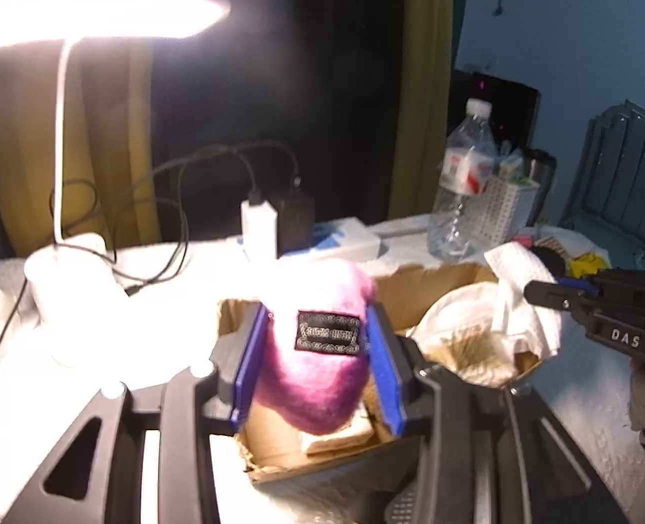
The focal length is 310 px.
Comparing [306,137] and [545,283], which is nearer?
[545,283]

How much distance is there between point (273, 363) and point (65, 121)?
1.320ft

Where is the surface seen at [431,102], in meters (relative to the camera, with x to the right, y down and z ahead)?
(0.374, -0.531, 0.889)

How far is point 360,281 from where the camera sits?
4.98 inches

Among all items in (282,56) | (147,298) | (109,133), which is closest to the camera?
(147,298)

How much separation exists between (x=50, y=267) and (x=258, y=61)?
0.638 m

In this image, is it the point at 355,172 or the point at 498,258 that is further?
the point at 355,172

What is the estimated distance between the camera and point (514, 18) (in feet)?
4.063

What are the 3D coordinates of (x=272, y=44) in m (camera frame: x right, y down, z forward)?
(-0.117, -0.522, 0.596)

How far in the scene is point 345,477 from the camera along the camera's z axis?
0.574ft

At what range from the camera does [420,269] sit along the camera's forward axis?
0.888ft

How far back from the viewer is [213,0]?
0.113 metres

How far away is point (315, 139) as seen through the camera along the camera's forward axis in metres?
0.801

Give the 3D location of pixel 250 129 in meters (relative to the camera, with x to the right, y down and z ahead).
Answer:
(-0.174, -0.320, 0.684)

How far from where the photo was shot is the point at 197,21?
4.98 inches

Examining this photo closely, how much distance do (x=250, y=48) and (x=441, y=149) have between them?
30.40 inches

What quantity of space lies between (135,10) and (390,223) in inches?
17.73

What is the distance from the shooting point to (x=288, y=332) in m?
0.111

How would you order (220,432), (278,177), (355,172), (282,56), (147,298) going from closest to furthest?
(220,432)
(147,298)
(282,56)
(278,177)
(355,172)

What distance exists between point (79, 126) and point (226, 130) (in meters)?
0.403

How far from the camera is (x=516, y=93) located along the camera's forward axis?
1.333 m

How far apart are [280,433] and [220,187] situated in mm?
639

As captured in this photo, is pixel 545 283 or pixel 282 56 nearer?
pixel 545 283
